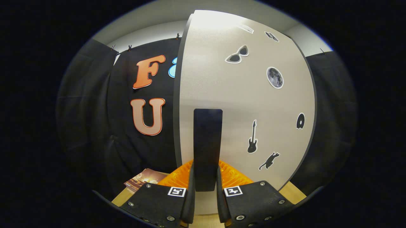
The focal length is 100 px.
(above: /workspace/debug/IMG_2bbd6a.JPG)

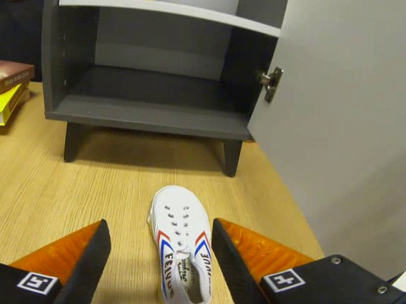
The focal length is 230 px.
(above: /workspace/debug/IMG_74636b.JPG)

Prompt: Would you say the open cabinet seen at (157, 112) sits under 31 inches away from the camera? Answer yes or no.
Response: yes

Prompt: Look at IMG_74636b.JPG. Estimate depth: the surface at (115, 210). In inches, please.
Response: 12.7 inches

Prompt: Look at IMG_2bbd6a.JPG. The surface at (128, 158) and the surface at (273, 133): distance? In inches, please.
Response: 44.2 inches

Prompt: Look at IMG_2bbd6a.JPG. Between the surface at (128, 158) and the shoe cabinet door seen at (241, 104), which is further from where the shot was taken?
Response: the surface at (128, 158)

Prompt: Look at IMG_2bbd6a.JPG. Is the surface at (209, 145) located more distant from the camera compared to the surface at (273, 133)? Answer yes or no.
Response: no

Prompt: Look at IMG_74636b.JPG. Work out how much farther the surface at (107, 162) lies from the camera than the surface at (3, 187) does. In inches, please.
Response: 5.2 inches

